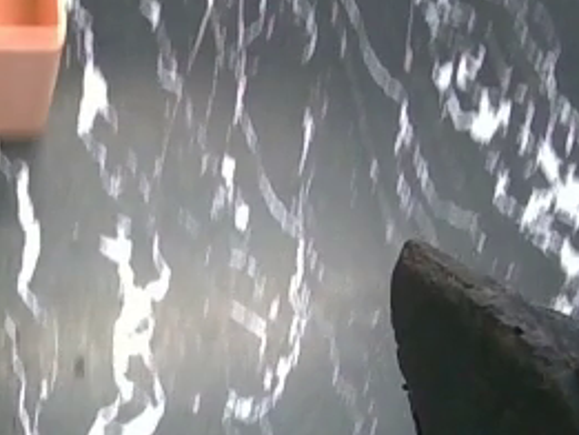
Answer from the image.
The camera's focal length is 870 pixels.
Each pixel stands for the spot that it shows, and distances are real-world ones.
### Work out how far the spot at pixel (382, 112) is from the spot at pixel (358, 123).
1.4 cm

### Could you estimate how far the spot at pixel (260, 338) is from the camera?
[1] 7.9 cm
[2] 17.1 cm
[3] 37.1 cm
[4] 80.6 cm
[3] 37.1 cm

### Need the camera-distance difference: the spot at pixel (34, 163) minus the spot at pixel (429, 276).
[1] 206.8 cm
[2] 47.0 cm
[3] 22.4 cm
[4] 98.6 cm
[3] 22.4 cm

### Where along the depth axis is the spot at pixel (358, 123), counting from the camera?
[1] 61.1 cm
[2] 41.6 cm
[2] 41.6 cm

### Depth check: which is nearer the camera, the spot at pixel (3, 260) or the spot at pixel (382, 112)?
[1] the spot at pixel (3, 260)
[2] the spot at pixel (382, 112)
[1] the spot at pixel (3, 260)

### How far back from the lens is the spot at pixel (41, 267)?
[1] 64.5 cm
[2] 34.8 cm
[2] 34.8 cm

